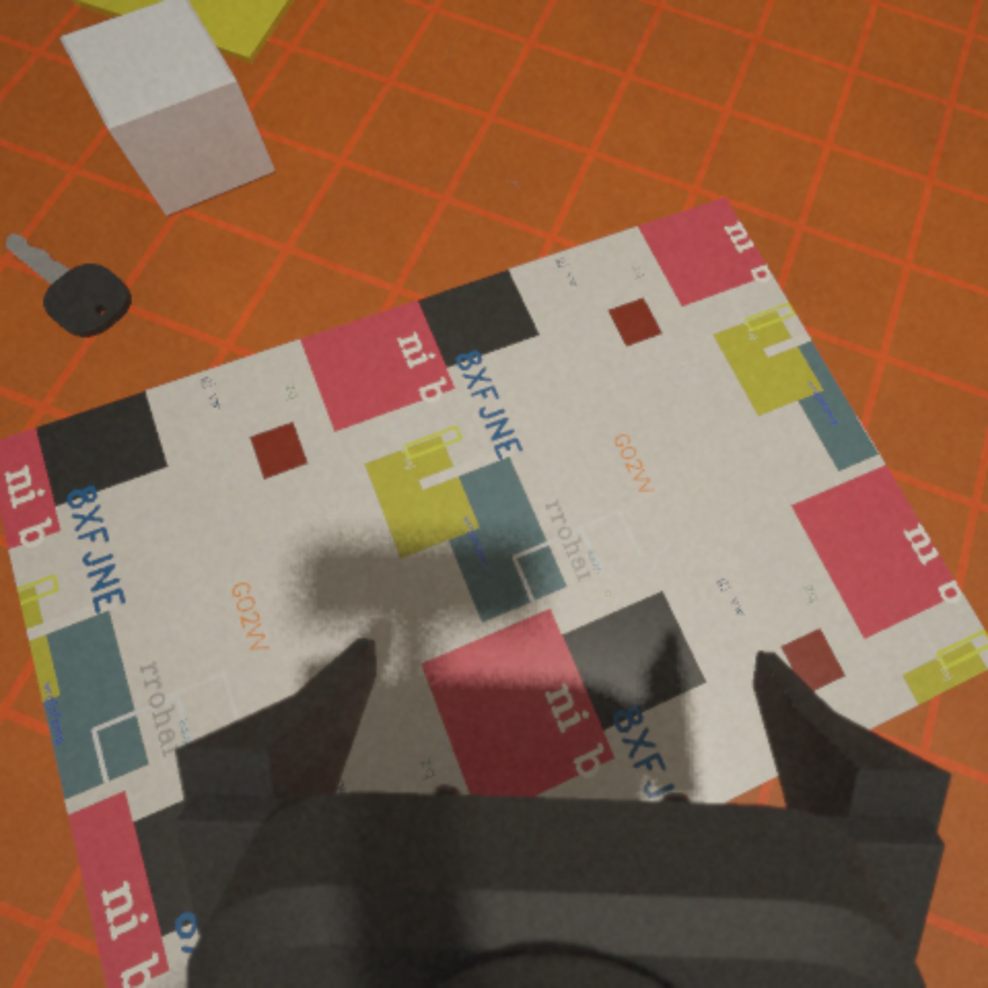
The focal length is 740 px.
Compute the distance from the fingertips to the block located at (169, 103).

around 9.2 in

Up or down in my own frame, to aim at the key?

up

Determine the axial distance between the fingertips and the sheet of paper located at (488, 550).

around 3.3 in

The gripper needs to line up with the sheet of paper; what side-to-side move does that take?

left: 1.1 in

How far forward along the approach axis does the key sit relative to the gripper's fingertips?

around 5.1 in

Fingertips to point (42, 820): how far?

around 6.9 in

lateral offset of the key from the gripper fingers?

left: 7.3 in

